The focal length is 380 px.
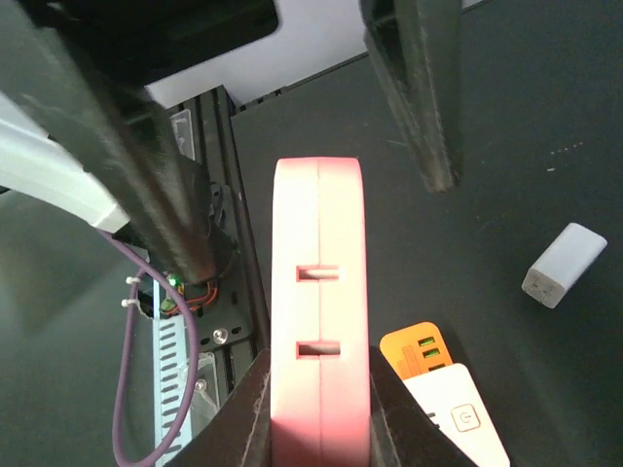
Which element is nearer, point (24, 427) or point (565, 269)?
point (565, 269)

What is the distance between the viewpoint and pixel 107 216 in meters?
0.288

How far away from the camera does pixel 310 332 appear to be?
0.065 m

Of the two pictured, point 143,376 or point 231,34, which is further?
point 143,376

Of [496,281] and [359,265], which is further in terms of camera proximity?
[496,281]

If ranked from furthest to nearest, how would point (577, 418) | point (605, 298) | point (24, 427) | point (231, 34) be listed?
point (24, 427), point (605, 298), point (577, 418), point (231, 34)

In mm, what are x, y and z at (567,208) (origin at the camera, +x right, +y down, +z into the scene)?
(237, -24, 344)

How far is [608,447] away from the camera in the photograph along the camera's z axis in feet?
0.848

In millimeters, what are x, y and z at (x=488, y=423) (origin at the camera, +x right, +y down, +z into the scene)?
(101, 106, 211)

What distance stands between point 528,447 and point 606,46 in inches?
16.73

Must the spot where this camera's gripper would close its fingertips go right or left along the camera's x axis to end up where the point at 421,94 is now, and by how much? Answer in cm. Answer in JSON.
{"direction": "right", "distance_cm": 2.5}

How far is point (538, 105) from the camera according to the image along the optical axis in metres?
0.406

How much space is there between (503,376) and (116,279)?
433 millimetres

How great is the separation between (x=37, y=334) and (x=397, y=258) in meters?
0.446

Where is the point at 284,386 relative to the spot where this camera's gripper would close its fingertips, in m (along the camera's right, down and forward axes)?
(-0.007, -0.008, -0.033)

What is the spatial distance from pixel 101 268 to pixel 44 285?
93 mm

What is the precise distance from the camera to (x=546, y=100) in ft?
1.332

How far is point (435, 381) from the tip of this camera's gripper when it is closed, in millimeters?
163

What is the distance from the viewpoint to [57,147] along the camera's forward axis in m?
0.256

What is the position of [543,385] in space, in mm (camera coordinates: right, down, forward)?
(179, 115, 286)

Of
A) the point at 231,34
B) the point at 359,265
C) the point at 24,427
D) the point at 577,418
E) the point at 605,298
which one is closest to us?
the point at 359,265

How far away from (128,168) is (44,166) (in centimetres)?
21.9

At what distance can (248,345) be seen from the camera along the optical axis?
374 millimetres

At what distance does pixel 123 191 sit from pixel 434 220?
1.100 ft

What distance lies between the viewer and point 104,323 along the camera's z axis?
0.443m

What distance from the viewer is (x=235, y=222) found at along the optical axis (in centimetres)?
44.0

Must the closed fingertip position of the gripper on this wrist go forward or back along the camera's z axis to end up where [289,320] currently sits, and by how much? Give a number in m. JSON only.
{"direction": "back", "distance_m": 0.031}
